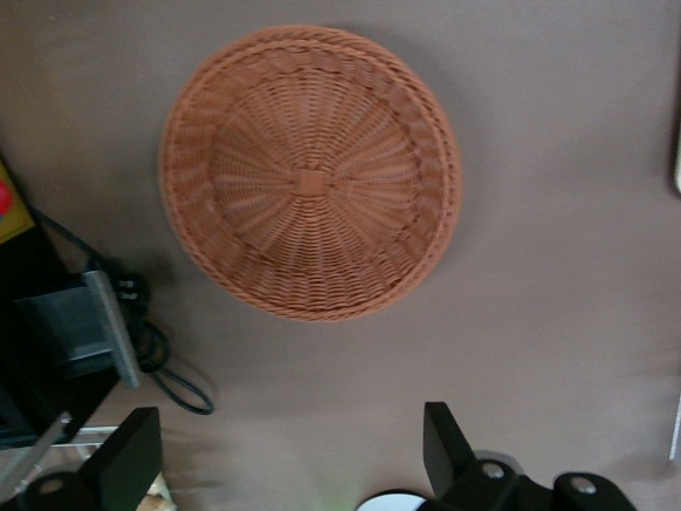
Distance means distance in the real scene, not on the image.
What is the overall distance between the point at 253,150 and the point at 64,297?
0.879 ft

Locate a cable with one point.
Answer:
(171,374)

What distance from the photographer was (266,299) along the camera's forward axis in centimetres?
50.5

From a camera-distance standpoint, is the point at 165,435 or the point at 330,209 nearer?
the point at 330,209

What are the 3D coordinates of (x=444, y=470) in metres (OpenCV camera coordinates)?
(0.028, 0.058, 0.121)

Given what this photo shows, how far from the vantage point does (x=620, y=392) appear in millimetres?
578

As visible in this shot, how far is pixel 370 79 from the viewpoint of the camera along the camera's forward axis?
0.412 metres

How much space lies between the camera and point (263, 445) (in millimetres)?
679

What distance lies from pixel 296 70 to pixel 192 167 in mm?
141

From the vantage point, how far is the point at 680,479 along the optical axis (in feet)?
2.085

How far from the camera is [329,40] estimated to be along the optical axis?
1.238ft

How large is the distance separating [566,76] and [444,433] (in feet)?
1.347

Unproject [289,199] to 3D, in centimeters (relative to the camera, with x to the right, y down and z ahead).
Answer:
(-5.4, -6.0, 49.0)

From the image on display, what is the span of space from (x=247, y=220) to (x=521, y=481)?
0.432 m

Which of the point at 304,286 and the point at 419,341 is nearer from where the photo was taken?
the point at 304,286

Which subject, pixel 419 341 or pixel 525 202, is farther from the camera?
pixel 419 341

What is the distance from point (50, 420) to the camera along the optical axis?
50.1 cm

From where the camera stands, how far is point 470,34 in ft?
1.367

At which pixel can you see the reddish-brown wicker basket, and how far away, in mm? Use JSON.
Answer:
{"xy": [311, 172], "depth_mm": 475}
